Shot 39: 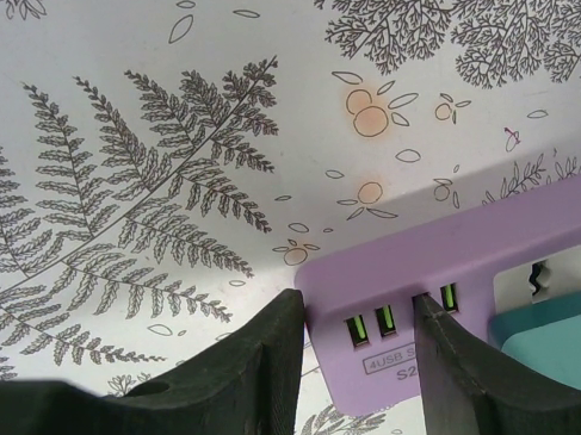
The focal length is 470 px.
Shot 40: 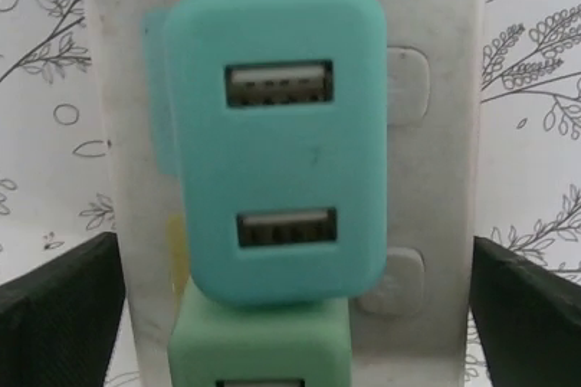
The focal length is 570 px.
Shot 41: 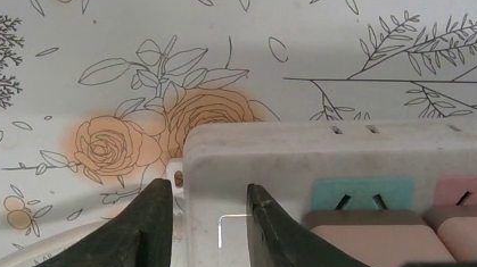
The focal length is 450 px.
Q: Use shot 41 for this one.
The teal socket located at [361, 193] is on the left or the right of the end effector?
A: Right.
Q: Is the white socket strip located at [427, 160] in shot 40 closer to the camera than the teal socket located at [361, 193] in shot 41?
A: Yes.
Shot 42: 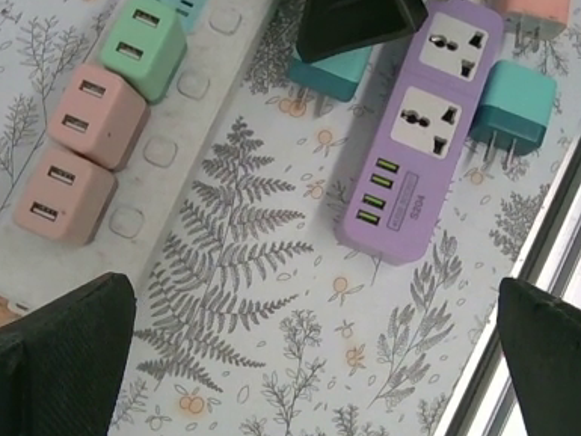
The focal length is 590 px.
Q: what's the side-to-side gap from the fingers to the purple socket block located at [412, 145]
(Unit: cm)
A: Right: 5.5 cm.
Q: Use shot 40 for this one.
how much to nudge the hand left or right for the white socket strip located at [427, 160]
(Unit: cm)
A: Right: 2.5 cm.
